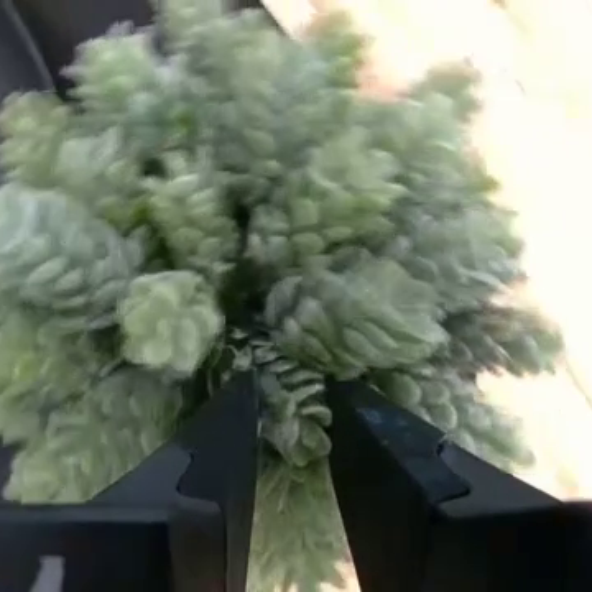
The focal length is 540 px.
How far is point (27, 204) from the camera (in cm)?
10.5
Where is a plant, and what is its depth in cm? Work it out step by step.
Position in the image: (240, 219)
Endpoints: (2, 438), (471, 151)
Span in pixels = √((471 − 2)² + (438 − 151)²) = 550 px
Real span ≈ 10.9 cm
Distance = focal length × real span / span in pixels = 540 × 10.9 / 550 = 10.7 cm
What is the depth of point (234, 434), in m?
0.077
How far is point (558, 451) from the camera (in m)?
0.244
